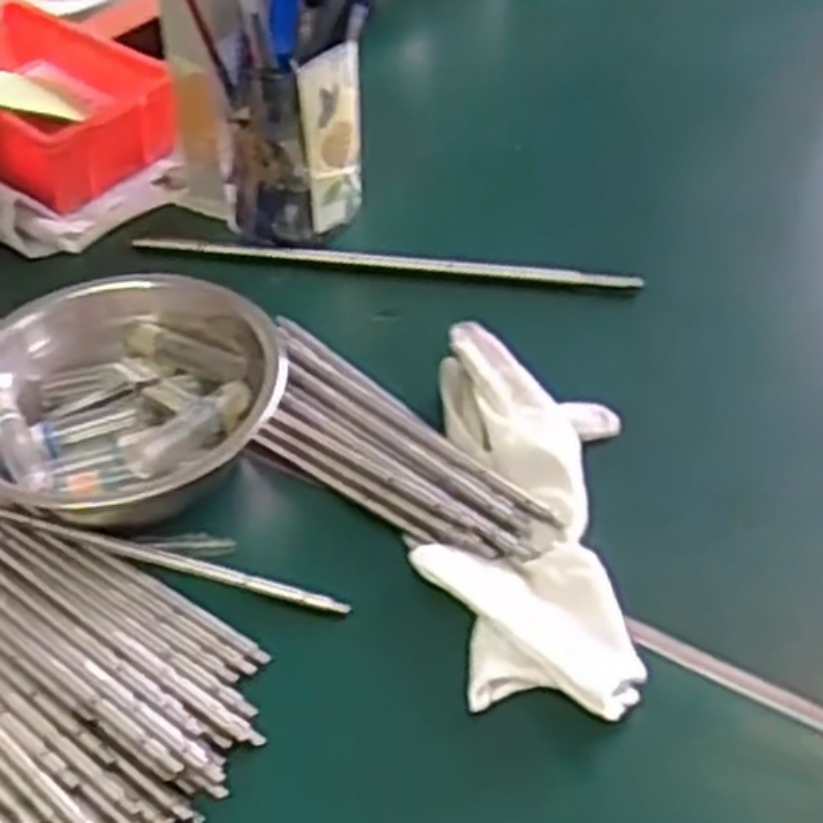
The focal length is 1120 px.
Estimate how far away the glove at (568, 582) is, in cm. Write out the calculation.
Edge pixels: (474, 321), (514, 695)
Actual span ≈ 13.7 cm
Apparent span = √((514 − 474)² + (695 − 321)²) = 376 px
Depth = focal length × actual span / apparent span = 1120 × 13.7 / 376 = 40.8 cm
